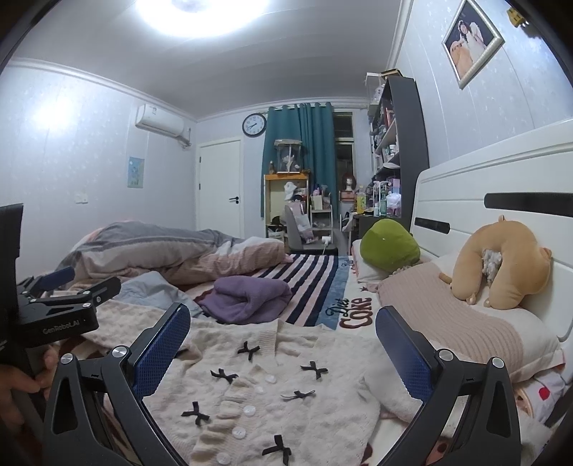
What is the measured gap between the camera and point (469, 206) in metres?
0.695

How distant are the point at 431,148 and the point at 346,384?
1728 mm

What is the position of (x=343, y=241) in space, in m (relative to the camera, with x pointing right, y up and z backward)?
(0.898, 0.030, -3.119)

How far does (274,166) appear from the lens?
327.2 centimetres

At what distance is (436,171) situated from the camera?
1.057 meters

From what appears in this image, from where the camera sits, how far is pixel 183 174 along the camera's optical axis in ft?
11.469

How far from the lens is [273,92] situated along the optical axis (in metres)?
2.906

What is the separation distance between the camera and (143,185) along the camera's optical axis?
2.651m

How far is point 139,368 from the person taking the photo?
63 mm

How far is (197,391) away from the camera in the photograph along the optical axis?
0.339 metres

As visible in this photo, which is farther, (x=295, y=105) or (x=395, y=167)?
(x=295, y=105)

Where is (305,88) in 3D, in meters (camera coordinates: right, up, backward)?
(0.359, 2.356, -2.751)

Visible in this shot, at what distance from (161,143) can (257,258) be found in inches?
116.51

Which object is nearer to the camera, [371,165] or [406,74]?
[406,74]

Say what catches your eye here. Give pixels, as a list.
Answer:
- tan neck pillow (504, 267)

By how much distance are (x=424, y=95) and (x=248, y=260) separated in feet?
6.150

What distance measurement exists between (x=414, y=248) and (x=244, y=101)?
3.589 m

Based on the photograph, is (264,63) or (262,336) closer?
(262,336)
